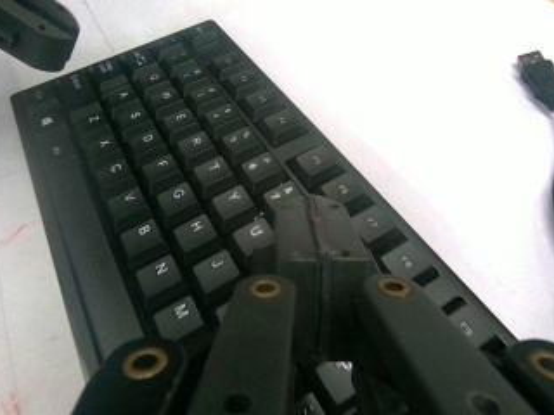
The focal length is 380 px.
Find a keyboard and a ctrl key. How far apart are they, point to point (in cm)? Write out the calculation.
Keyboard: pixel (172, 144), depth ≈ 17.8 cm
Ctrl key: pixel (177, 320), depth ≈ 12.8 cm
Offset in the image plane ≈ 7.0 cm
Depth offset = 17.8 − 12.8 = 5.0 cm
Straight-line distance = √(offset in the image plane² + depth offset²) = √(7.0² + 5.0²) = 8.6 cm
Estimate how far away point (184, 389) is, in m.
0.055
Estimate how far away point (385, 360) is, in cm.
6.0
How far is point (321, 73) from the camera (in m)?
0.231
